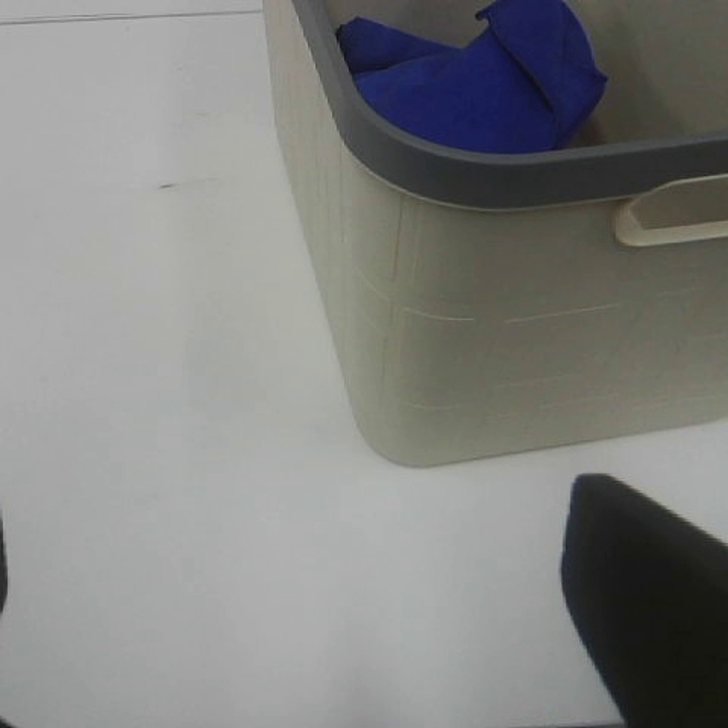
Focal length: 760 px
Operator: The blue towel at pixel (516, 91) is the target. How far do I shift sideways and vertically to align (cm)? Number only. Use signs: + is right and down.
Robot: +14.4, -4.8
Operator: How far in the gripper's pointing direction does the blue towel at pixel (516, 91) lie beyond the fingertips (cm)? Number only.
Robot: 35.6
